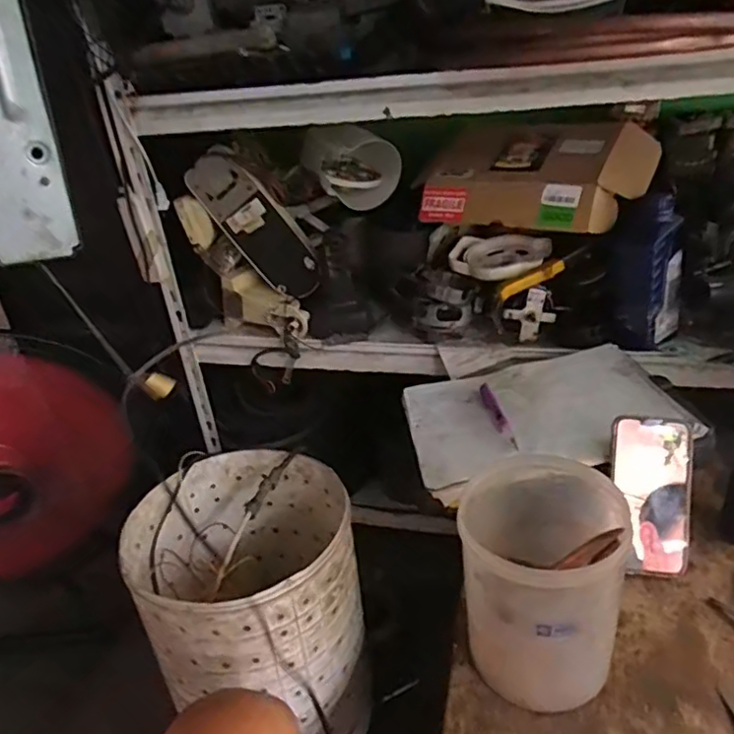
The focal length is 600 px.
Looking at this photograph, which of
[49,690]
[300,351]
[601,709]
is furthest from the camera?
[49,690]

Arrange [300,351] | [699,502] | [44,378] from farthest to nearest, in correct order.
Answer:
1. [300,351]
2. [44,378]
3. [699,502]

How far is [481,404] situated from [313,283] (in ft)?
1.205

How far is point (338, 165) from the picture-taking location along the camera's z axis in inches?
41.82

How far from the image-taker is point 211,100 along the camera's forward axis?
80.7 cm

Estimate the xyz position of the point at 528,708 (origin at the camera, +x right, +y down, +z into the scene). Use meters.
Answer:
(0.139, 0.295, 0.519)

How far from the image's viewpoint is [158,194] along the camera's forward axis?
36.44 inches

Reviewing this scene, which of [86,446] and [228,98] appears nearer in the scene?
[228,98]

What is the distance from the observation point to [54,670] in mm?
1096

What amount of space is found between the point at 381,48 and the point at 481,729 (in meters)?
0.772

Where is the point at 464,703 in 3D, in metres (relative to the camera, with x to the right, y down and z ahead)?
(0.086, 0.299, 0.534)

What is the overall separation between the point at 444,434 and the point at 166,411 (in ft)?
1.880

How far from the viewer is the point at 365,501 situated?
1.119 meters

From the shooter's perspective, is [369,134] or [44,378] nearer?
[44,378]

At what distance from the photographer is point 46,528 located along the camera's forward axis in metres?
1.005

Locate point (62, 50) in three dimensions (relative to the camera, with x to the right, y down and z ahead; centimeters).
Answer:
(-35.5, -36.9, 70.5)

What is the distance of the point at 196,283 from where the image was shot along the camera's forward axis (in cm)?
103.0

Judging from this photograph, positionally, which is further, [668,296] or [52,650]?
[52,650]

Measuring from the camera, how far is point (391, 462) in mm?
1111

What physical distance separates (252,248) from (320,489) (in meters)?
0.422

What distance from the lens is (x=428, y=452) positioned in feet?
2.367

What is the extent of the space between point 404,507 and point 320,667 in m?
0.494

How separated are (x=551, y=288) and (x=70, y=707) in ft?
3.740
